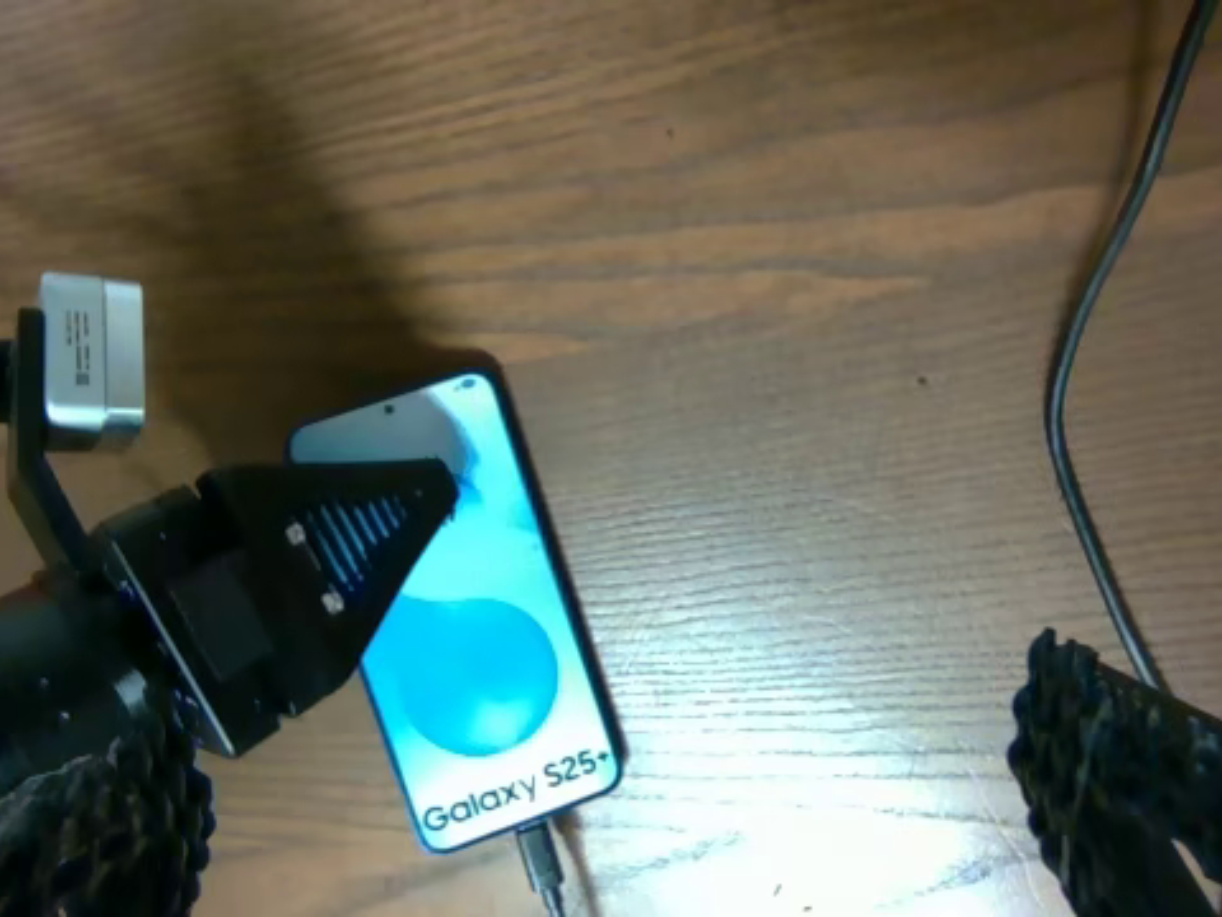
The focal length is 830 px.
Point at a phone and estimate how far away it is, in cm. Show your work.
Location: (477, 661)
Opposite edges: (389, 399), (531, 821)
Span in pixels = √((531 − 389)² + (821 − 399)²) = 445 px
Actual span ≈ 15.4 cm
Distance = focal length × actual span / span in pixels = 830 × 15.4 / 445 = 28.7 cm
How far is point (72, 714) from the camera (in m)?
0.192
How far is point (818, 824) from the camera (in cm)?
28.3
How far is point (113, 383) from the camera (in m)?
0.217
